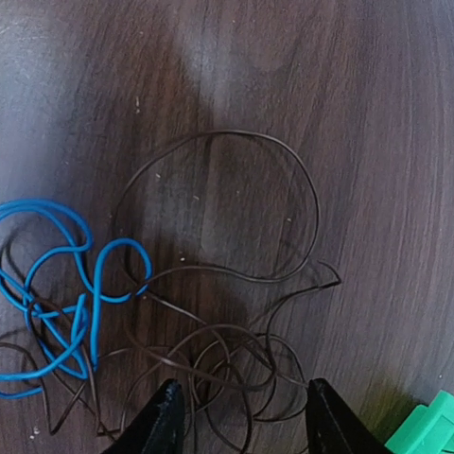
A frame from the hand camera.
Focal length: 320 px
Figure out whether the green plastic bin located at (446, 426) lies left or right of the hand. Right
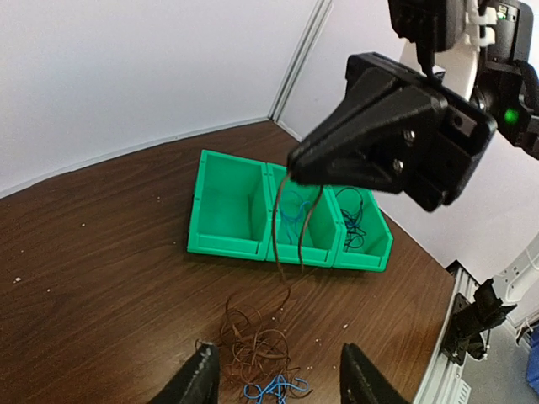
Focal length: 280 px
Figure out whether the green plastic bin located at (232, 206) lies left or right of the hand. Left
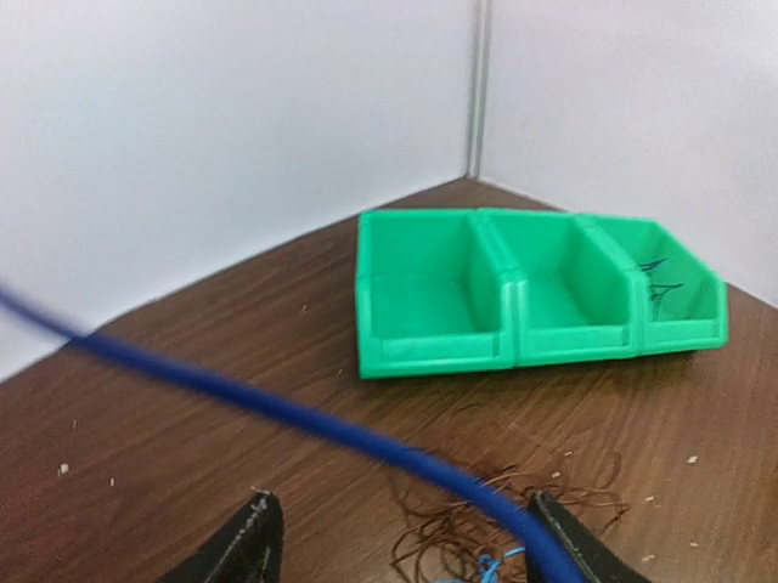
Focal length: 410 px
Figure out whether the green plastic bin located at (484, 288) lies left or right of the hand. Right
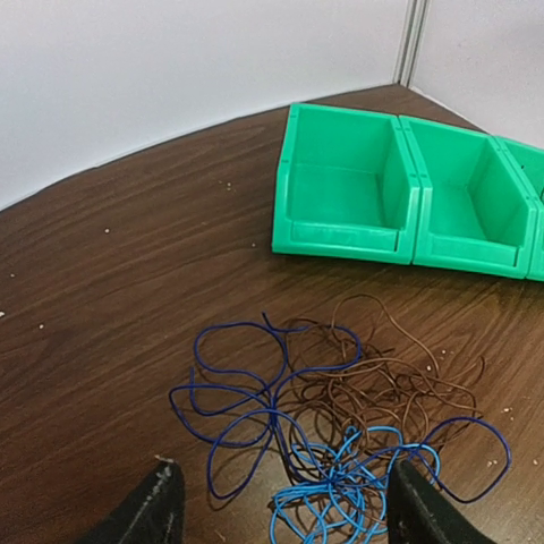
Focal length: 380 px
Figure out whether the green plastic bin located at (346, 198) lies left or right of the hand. Right
